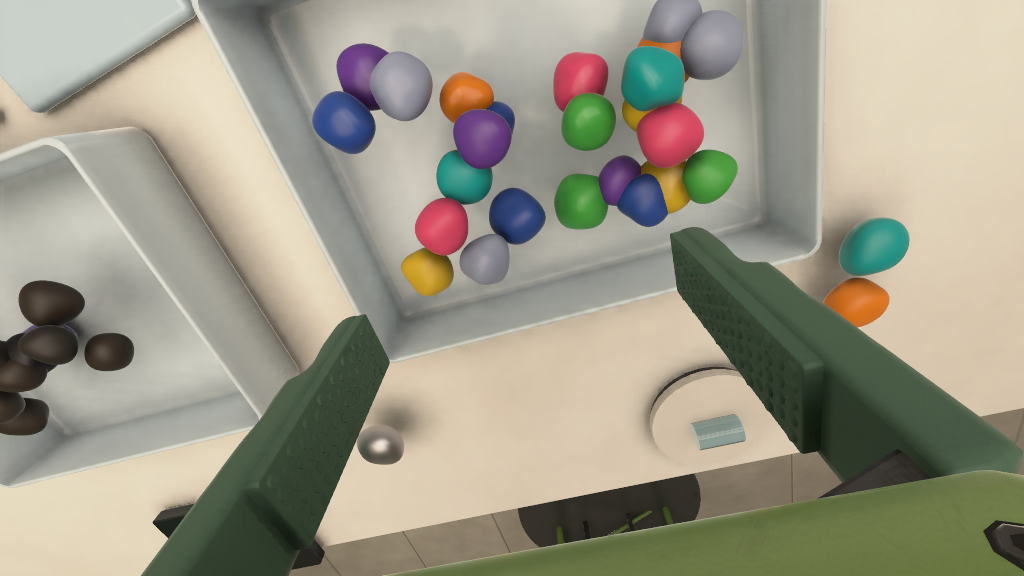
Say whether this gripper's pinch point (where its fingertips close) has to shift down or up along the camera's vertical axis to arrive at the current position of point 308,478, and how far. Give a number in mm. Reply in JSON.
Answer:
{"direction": "down", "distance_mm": 39}

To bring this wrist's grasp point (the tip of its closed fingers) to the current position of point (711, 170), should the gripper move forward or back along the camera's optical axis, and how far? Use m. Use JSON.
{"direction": "forward", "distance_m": 0.055}

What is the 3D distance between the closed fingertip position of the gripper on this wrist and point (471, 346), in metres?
0.210

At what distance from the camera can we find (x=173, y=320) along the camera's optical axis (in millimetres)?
334

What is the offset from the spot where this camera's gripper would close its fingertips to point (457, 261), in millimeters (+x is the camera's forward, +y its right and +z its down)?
(165, -42, -24)

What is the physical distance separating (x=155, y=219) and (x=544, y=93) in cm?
25.2

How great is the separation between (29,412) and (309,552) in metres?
0.271

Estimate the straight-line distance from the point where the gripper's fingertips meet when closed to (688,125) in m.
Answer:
0.116

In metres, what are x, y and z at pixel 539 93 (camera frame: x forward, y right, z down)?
(0.262, 0.017, -0.120)

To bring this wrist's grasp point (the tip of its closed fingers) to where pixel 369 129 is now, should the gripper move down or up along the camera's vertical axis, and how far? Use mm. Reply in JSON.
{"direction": "up", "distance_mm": 79}

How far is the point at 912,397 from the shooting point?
0.200 feet

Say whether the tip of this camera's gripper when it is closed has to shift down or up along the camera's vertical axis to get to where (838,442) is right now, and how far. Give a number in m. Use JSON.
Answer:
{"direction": "down", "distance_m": 0.022}

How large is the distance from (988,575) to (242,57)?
0.949 ft

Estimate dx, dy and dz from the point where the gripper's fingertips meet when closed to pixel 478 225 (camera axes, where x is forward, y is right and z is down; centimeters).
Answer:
(15.3, -2.6, -4.9)

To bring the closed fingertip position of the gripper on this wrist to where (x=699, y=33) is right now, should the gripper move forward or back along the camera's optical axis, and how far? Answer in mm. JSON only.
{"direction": "forward", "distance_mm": 42}

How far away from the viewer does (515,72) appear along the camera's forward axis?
0.257 meters

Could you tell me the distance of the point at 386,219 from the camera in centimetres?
29.8

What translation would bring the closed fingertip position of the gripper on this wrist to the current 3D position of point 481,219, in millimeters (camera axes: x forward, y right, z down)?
(151, -24, -53)

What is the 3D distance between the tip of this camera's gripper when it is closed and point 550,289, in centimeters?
16.0

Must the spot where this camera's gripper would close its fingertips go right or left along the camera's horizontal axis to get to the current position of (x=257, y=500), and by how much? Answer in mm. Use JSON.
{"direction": "left", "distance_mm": 55}
